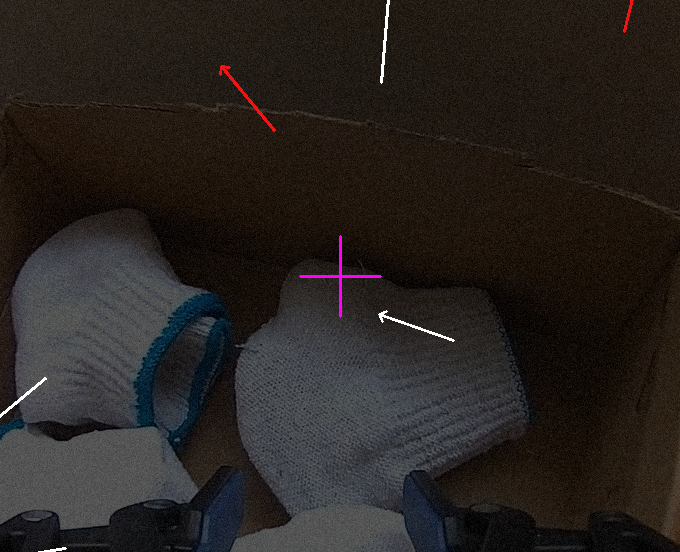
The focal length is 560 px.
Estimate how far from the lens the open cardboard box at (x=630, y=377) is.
17.2 centimeters
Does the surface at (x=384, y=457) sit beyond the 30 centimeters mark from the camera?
No
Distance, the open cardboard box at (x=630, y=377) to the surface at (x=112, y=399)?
20.1 centimeters
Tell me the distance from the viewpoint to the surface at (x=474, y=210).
18.8 centimeters
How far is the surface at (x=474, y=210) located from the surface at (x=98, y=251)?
16.2 centimeters
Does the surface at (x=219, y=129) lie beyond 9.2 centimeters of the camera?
Yes
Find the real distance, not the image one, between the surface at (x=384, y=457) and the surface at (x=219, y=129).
13.2 centimeters
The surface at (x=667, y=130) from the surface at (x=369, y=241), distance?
33.9 centimeters
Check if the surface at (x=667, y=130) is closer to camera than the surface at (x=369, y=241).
No
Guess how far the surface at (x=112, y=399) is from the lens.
21.7 centimeters
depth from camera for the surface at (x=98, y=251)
23.7 centimeters
